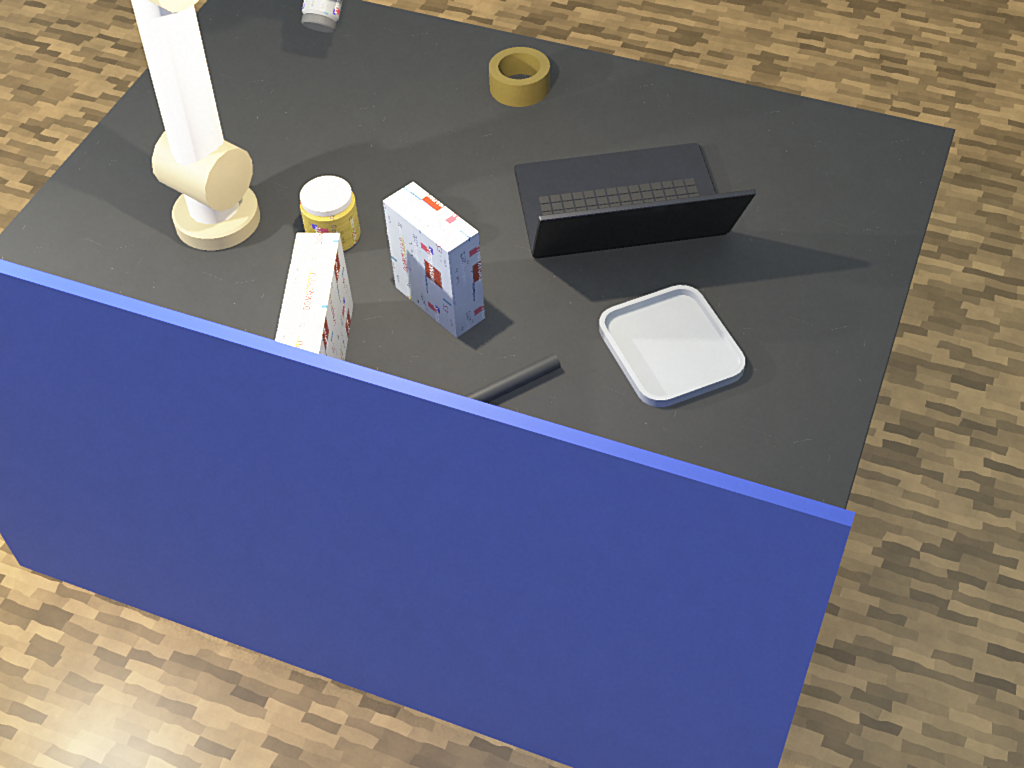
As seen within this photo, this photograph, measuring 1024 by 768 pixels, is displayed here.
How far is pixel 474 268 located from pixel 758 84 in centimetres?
168.8

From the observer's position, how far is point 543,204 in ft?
7.239

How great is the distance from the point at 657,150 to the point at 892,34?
152.7 centimetres

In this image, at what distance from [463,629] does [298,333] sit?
529mm

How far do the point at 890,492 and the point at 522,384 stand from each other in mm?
988

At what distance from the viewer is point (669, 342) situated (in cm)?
202.2

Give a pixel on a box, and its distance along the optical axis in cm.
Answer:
(435, 258), 194.3 cm

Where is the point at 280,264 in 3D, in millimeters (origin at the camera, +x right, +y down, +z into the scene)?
(-376, -194, 2158)

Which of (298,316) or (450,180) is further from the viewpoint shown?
(450,180)

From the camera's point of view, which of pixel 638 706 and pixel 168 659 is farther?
pixel 168 659

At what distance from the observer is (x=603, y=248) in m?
2.146

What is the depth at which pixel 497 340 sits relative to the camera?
80.33 inches

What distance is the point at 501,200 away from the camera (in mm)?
2235

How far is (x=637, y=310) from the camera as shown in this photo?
2065 millimetres

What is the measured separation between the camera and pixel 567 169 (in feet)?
7.413

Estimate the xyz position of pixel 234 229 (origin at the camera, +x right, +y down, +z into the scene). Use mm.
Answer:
(-452, -251, 2164)

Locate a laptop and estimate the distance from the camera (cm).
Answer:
(620, 188), 222.4 cm

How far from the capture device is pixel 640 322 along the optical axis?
205.0 centimetres

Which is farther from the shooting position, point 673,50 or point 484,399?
point 673,50
